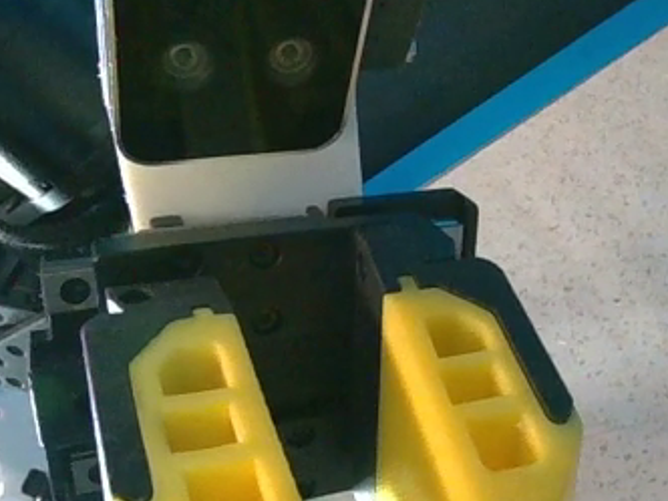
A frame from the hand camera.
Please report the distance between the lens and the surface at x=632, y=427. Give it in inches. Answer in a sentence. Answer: In this image, the depth of the surface at x=632, y=427 is roughly 16.0in.
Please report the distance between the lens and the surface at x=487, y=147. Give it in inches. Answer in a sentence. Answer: In this image, the depth of the surface at x=487, y=147 is roughly 25.5in.
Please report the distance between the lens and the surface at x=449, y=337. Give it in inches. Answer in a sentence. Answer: In this image, the depth of the surface at x=449, y=337 is roughly 5.6in.
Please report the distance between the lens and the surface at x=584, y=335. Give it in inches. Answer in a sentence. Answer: In this image, the depth of the surface at x=584, y=335 is roughly 18.3in.
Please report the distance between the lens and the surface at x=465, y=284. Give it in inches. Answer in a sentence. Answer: In this image, the depth of the surface at x=465, y=284 is roughly 5.9in.
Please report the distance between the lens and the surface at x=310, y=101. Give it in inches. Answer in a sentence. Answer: In this image, the depth of the surface at x=310, y=101 is roughly 5.9in.
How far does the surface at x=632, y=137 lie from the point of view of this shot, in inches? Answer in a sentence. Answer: The depth of the surface at x=632, y=137 is 21.9in.
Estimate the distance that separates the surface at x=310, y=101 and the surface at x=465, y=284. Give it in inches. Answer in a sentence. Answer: The distance of the surface at x=310, y=101 from the surface at x=465, y=284 is about 1.8in.
